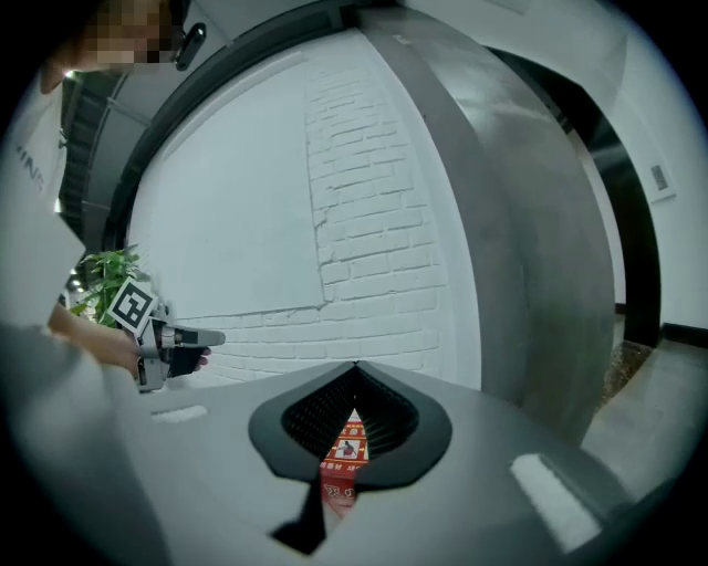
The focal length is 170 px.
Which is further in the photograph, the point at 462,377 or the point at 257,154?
the point at 257,154

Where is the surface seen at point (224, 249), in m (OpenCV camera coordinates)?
(-0.585, -0.142, 0.630)

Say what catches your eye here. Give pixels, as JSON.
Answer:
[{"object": "plant", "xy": [105, 271]}, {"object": "box", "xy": [345, 450]}]

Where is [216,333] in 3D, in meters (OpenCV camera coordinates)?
(-0.234, 0.088, 0.228)

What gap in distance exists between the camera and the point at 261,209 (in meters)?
0.585

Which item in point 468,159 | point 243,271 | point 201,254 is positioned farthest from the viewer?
point 201,254

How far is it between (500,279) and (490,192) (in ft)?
0.603

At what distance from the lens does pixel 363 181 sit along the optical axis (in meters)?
0.509

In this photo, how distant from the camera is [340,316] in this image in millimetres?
522

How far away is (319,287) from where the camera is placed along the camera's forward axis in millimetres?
531

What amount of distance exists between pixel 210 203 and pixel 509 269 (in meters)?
1.192

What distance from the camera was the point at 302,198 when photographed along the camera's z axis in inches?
21.57

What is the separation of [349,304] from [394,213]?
0.315 meters

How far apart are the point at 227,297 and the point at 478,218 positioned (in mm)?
928

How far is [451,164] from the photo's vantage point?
1.238 feet

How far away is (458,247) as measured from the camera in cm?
42.7

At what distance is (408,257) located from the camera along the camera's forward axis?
47.9cm
